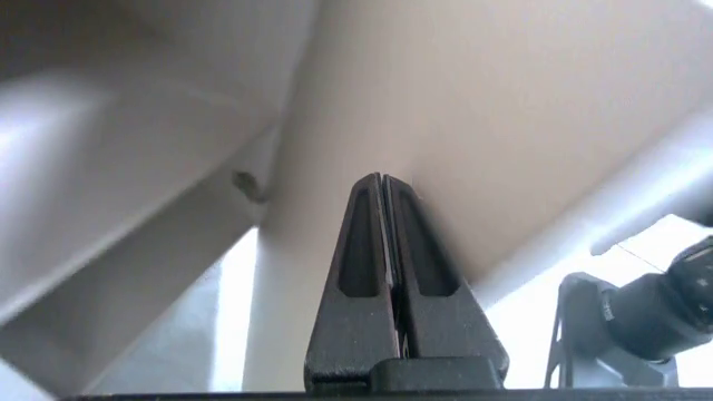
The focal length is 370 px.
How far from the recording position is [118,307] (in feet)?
1.495

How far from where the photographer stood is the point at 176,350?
665 millimetres

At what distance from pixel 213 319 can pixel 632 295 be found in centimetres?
68.7

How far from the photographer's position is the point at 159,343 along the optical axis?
0.659 m

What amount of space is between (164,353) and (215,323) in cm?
10.0

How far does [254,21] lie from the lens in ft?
1.369

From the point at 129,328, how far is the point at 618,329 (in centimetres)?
61.6

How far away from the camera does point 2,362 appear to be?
0.315 meters

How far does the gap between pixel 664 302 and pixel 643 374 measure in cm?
8.7

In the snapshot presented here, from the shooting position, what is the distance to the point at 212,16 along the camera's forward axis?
1.443 feet

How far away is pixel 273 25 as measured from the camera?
411mm

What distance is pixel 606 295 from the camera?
453mm

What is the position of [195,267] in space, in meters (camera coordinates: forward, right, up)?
(0.549, -0.244, -0.096)

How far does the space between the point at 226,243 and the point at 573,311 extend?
50.6cm

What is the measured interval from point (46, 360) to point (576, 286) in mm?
613

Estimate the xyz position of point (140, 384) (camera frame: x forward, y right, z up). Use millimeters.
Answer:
(617, -371, -311)

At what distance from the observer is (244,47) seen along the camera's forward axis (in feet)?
1.451

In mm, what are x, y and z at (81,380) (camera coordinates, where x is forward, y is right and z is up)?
(436, -334, -214)
